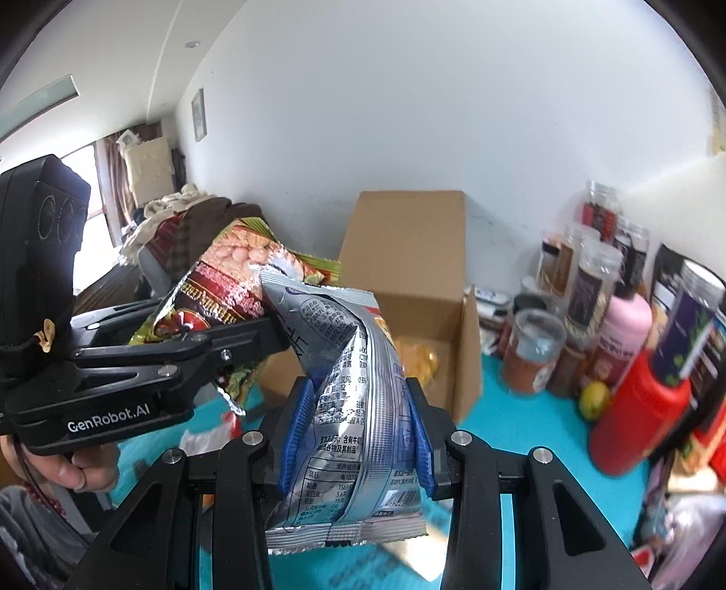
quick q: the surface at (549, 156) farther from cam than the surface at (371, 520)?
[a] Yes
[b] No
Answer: [a] Yes
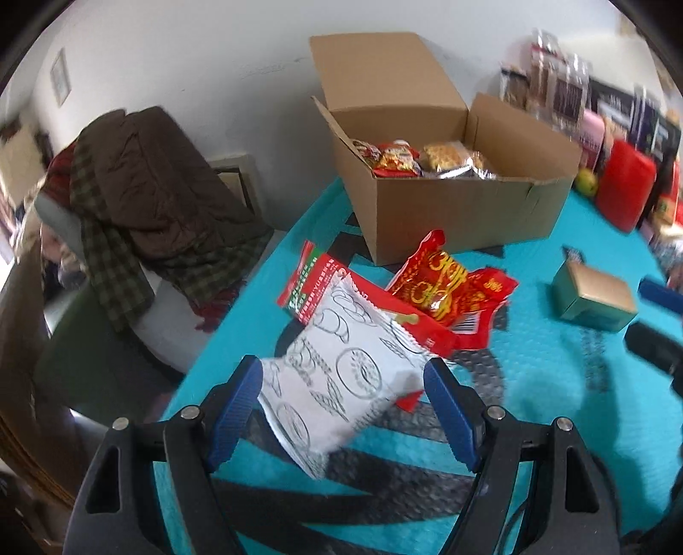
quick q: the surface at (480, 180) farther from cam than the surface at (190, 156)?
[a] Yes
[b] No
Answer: [b] No
